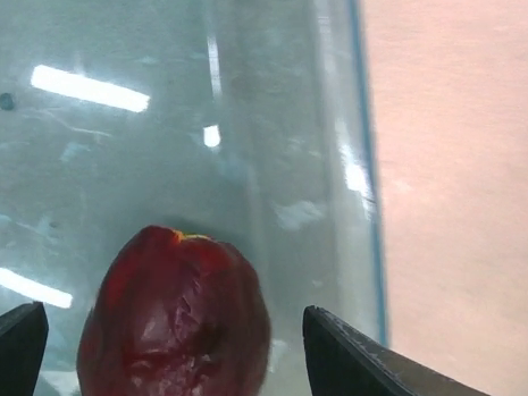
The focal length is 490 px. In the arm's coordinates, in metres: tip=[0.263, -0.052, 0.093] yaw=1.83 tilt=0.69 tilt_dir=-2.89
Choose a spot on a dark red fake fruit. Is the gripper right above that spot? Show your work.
Dark red fake fruit: pixel (175, 340)
Spot straight below the gripper: (174, 297)
Offset right in the image ≈ 0.001 m
Offset up in the image ≈ -0.016 m
Image right, in the arm's axes = (cos(yaw), sin(yaw)) = (cos(1.83), sin(1.83)) = (-0.256, 0.967)
Image up, in the arm's axes = (-sin(yaw), cos(yaw)) = (-0.967, -0.256)
Move = offset right × image right + offset up × image up = 0.001 × (-0.256, 0.967) + (-0.016) × (-0.967, -0.256) = (0.015, 0.005) m
Goal = tip + move = (0.263, -0.052) + (0.015, 0.005) = (0.278, -0.047) m
Distance to move = √(0.015² + 0.005²) = 0.016 m
Lined up (within 0.02 m)? 0.016 < 0.02, so yes
